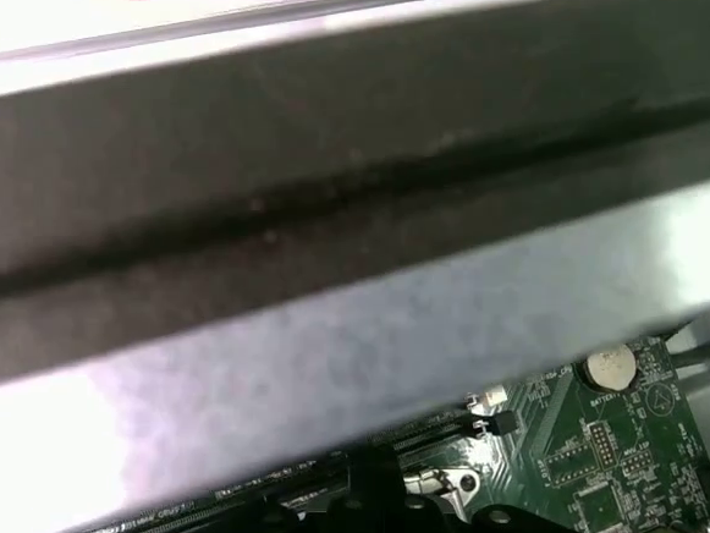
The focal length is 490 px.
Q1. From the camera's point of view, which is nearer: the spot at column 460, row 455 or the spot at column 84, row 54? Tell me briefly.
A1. The spot at column 460, row 455 sits closer.

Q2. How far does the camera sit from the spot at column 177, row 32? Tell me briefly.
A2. Roughly 0.206 m.

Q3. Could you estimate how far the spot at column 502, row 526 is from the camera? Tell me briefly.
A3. Looks like 0.094 m.

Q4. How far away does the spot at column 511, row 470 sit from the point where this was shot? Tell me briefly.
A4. 0.172 m.

